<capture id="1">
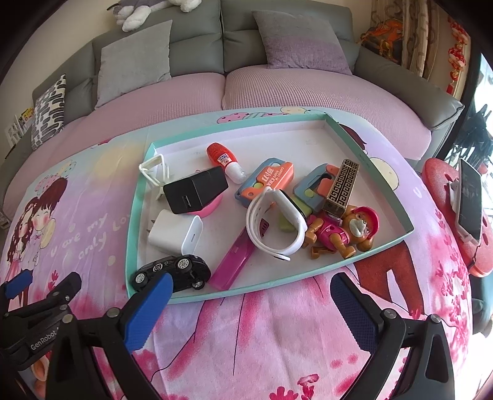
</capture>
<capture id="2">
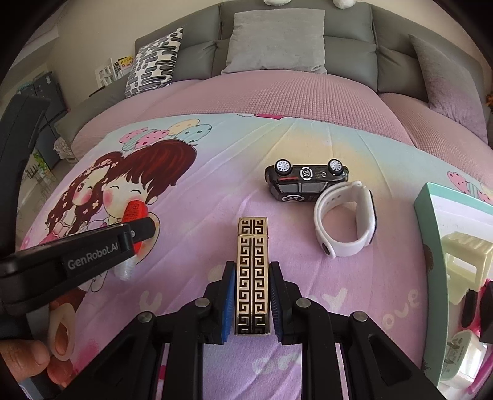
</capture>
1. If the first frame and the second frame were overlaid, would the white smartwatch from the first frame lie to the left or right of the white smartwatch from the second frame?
Left
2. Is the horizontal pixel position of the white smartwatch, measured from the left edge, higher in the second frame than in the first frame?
Yes
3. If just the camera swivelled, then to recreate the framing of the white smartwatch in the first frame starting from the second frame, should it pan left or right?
Right
